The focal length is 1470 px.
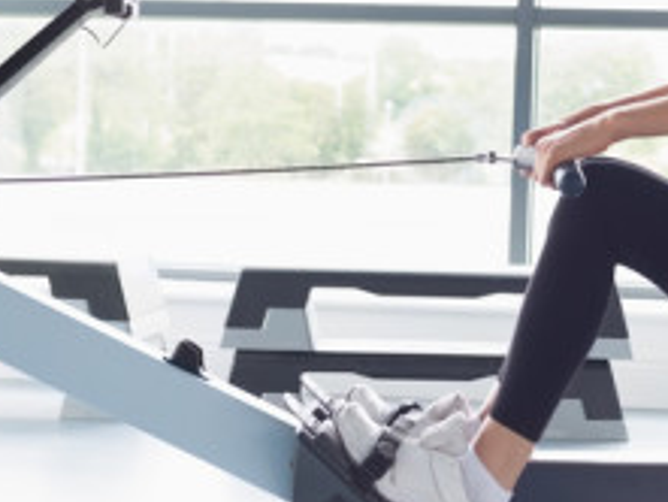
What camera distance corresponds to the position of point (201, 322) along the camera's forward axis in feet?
14.7

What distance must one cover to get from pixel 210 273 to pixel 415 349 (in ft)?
4.23

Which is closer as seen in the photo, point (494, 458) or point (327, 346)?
point (494, 458)

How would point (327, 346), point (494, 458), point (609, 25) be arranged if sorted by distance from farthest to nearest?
point (609, 25) → point (327, 346) → point (494, 458)

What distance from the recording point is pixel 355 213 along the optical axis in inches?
194

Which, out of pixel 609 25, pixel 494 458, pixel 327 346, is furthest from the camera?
pixel 609 25

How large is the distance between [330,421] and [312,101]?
116 inches

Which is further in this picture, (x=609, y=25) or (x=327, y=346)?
(x=609, y=25)

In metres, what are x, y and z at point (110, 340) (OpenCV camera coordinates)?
(-0.30, 0.12, 2.00)

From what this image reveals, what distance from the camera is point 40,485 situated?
315 cm

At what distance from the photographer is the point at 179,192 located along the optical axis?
501 cm

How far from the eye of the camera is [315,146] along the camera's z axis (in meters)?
4.76

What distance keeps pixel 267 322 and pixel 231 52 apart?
4.37 ft

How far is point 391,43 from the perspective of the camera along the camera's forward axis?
466 cm

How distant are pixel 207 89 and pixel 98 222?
0.61 meters

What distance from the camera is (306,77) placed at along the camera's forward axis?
4716 mm

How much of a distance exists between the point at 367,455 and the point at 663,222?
1.49 ft

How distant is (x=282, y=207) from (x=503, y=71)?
91 centimetres

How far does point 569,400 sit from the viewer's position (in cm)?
367

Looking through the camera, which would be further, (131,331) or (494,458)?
(131,331)

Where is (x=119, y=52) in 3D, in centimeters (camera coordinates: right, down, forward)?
(-69, -64, 485)

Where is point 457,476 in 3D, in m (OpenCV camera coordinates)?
(0.15, 0.27, 1.74)

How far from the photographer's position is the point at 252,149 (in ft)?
15.7
